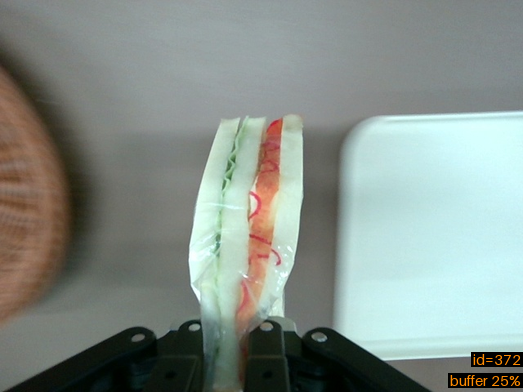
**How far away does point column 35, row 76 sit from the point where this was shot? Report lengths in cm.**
26.3

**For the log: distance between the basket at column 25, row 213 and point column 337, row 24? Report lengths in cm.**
31.1

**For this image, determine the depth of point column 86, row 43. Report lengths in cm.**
25.6

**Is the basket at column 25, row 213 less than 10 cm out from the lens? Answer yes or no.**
no

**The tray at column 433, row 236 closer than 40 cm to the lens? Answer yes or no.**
yes

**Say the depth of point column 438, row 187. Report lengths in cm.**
29.8

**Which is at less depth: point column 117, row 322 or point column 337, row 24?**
point column 337, row 24

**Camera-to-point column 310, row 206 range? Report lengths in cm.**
30.5

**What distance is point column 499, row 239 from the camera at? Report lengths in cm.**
31.5

